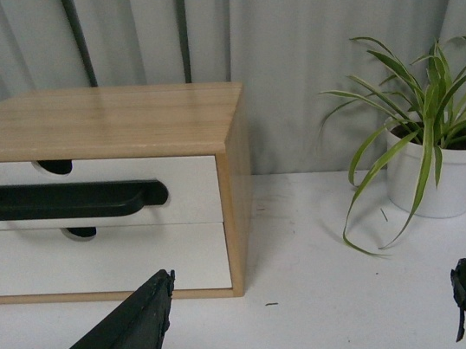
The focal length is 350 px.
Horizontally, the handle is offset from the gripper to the left.
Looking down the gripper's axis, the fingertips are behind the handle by 203 millimetres.
